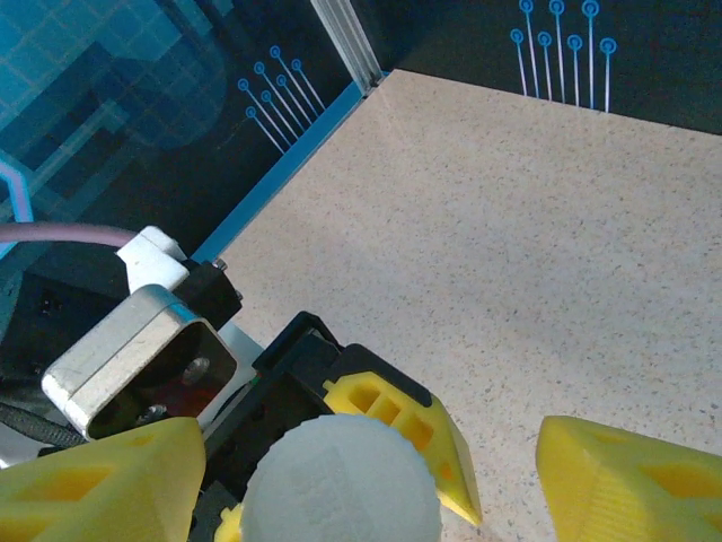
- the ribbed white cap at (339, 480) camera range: 8.3 centimetres.
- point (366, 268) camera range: 55.5 centimetres.
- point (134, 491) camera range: 6.7 centimetres.
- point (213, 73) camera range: 64.5 centimetres.
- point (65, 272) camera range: 63.2 centimetres.
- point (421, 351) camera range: 46.5 centimetres.
